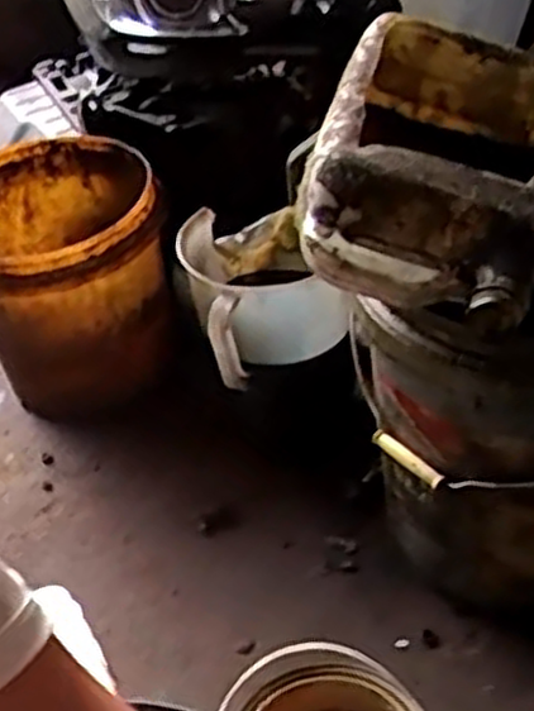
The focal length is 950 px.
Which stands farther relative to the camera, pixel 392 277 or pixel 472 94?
pixel 472 94

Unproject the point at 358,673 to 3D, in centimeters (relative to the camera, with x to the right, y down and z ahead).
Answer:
(7.3, 25.4, 73.9)

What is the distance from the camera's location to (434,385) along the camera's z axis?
0.745 metres

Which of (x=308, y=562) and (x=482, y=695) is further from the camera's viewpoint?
(x=308, y=562)

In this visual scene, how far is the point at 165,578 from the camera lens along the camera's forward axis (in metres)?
1.020

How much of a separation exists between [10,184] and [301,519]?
58.2 cm

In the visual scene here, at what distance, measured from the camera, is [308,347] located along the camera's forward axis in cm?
102.3

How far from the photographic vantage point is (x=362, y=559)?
3.244 feet

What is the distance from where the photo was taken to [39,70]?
151.1cm

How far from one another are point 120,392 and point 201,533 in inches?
9.05

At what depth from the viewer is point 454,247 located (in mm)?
680

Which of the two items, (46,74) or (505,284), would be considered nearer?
(505,284)

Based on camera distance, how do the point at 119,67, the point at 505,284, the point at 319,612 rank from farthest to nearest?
the point at 119,67 > the point at 319,612 > the point at 505,284

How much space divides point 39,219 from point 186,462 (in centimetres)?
40.1

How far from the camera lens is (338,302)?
95.1cm

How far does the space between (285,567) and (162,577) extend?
0.443 feet

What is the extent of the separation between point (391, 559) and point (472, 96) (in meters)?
0.461

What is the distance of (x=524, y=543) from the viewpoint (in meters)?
0.850

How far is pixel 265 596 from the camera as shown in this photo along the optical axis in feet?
3.270

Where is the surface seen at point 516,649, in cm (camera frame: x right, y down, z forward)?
(23.9, 28.1, 88.4)

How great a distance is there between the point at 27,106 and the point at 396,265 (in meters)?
0.977

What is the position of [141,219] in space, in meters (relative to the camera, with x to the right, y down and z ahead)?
(-0.142, -0.153, 1.083)

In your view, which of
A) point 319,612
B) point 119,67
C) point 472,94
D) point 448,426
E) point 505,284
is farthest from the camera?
point 119,67
